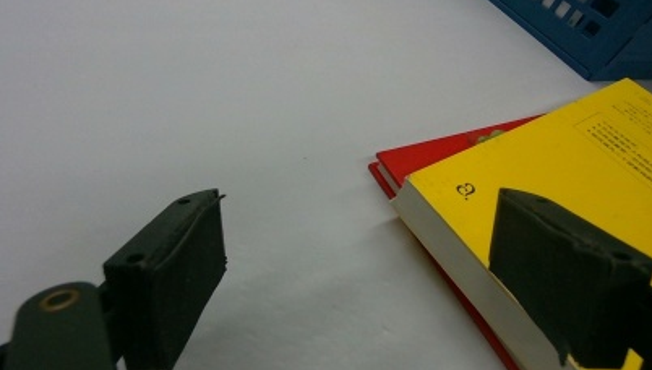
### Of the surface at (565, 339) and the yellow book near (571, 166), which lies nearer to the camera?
The surface at (565, 339).

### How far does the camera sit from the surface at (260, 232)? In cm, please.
13.6 centimetres.

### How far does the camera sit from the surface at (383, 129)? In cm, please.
19.2 centimetres.

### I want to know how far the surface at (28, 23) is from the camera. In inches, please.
7.0 inches.

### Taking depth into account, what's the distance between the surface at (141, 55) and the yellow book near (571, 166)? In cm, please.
22.1 centimetres.

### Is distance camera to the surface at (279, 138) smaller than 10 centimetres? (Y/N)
N.

